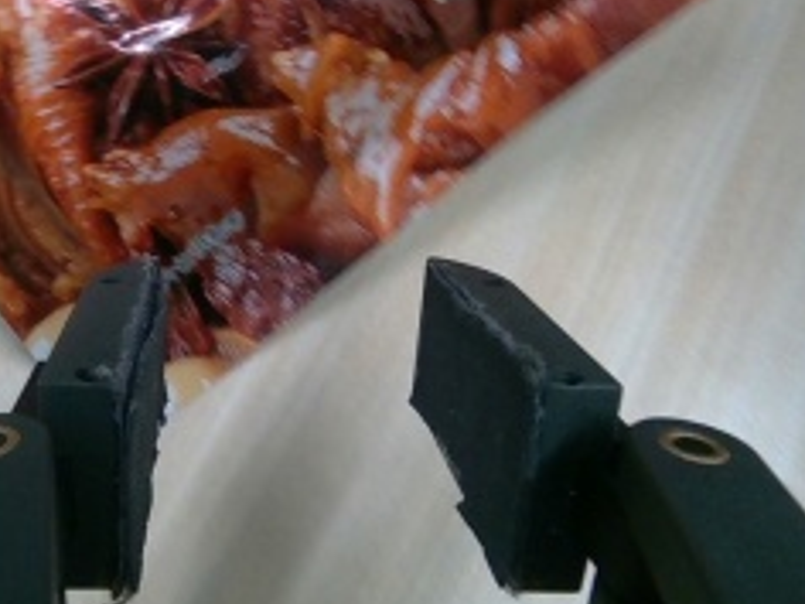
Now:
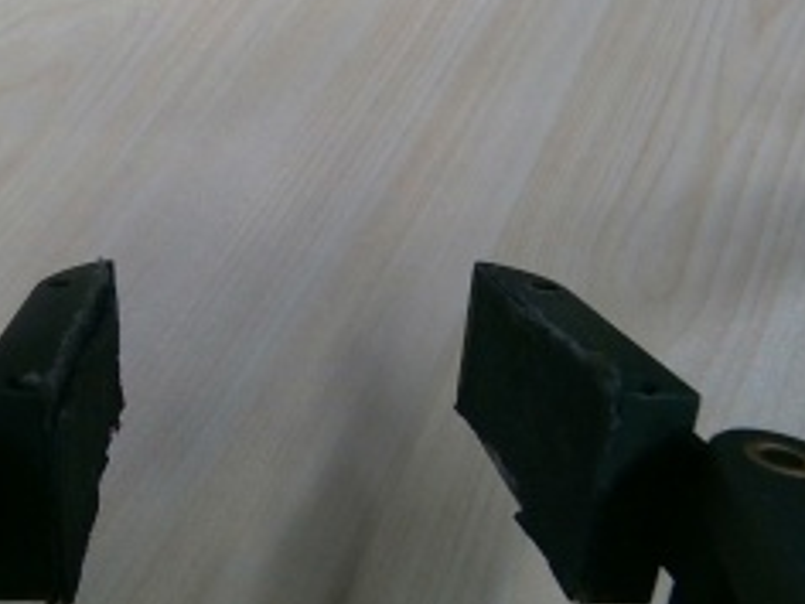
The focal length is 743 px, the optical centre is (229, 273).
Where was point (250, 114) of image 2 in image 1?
[357, 413]
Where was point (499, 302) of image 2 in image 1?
on the gripper
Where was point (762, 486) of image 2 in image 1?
on the gripper
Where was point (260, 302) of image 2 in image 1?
out of view
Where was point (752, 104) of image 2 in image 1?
out of view
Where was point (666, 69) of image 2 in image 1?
out of view
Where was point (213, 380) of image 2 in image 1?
out of view
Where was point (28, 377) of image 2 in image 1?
on the gripper
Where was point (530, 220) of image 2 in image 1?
out of view
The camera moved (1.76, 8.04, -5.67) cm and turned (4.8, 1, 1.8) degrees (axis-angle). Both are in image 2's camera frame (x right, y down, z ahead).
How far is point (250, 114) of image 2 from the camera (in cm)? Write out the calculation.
Match in image 1: (357, 413)
Lens distortion: small
Without the rotation = (357, 413) rotated by (-4.8, -1, -1.8) degrees = (351, 474)
Parallax in y = 474 - 114 = 360 px
Pixels from centre = 474 - 273 = 201 px
Depth = (focal length * move down - pixels from centre * move ahead) / parallax = (743 * 8.04 - 201 * (-5.67)) / 360 = (5973.72 - (-1139.67)) / 360 = 7113.39 / 360 = 19.8 cm
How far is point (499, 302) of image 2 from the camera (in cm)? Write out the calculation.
Match in image 1: it moves with the camera, so can't triangulate
Estimated depth ≈ 9.4 cm
